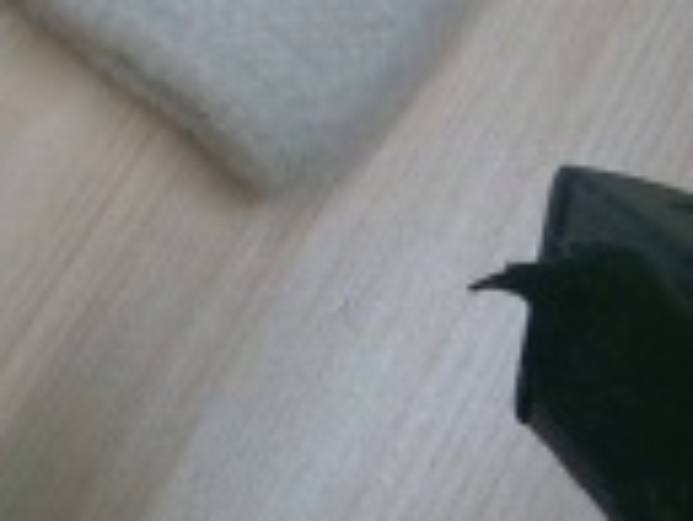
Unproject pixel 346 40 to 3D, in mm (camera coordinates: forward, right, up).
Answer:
(172, -1, 32)

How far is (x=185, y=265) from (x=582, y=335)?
3.19 inches

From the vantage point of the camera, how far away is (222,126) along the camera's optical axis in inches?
6.49

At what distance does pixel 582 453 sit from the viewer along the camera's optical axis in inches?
3.95

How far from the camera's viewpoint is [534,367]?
0.350 feet

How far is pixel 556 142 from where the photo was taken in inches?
7.78

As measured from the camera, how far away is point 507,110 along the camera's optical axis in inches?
7.72

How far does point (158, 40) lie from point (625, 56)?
0.270 feet

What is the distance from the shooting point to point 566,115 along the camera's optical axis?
20.0 cm

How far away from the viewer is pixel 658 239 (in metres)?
0.09

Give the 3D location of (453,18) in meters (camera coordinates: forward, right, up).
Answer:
(0.191, 0.015, 0.037)

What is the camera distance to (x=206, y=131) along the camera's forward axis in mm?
167

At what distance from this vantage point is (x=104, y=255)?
166 millimetres

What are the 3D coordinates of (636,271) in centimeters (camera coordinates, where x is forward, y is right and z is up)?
(9.3, 2.0, -0.1)
